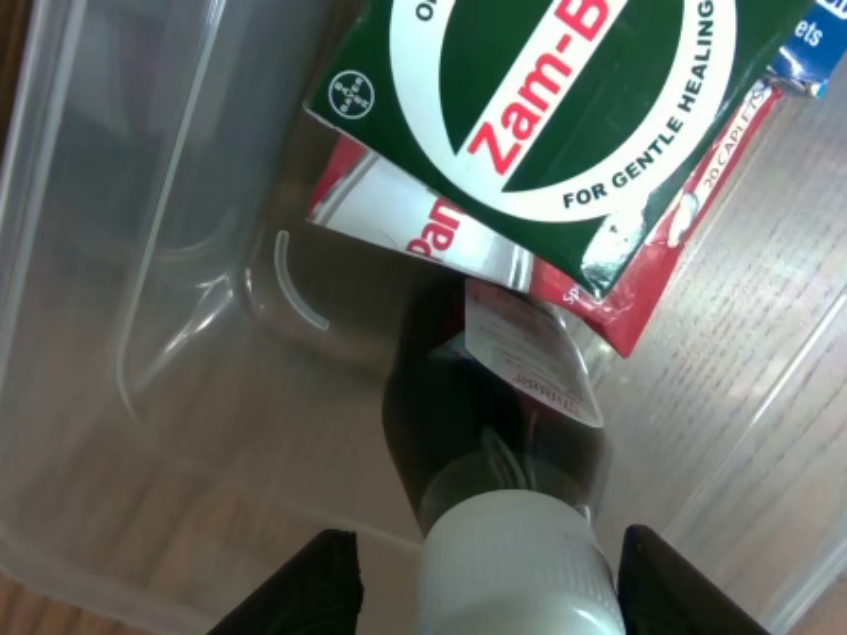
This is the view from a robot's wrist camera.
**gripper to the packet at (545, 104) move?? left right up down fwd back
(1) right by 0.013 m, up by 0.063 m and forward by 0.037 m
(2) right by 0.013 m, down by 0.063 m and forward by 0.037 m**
(1) right by 0.013 m, up by 0.063 m and forward by 0.037 m

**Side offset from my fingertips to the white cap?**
right by 0.007 m

